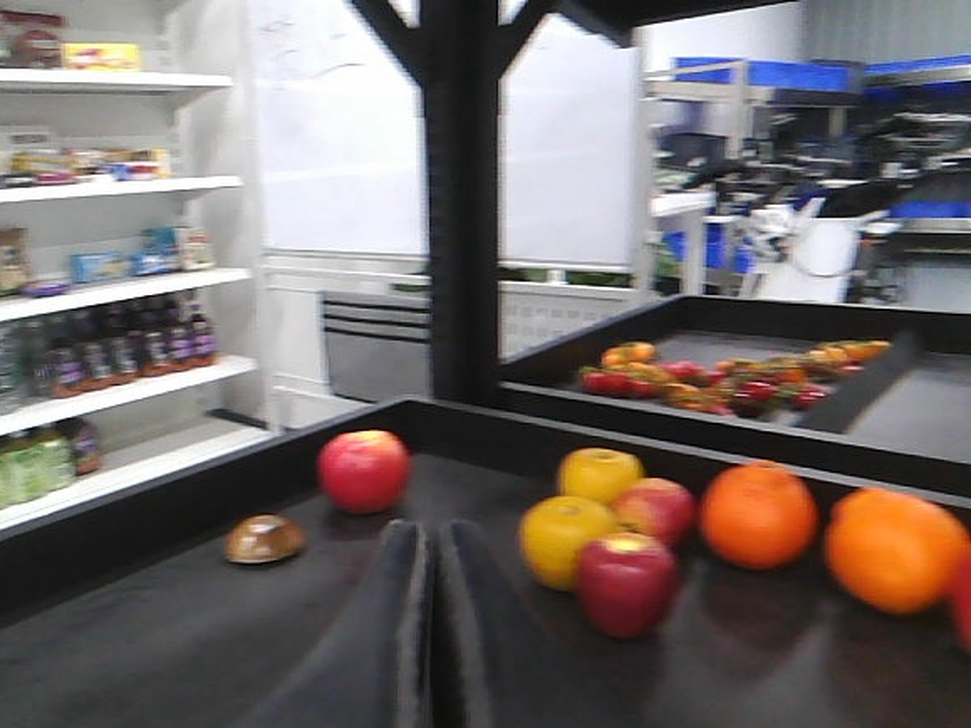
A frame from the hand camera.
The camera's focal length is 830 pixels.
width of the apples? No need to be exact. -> Around 10 centimetres.
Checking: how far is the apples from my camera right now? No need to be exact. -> Around 86 centimetres.
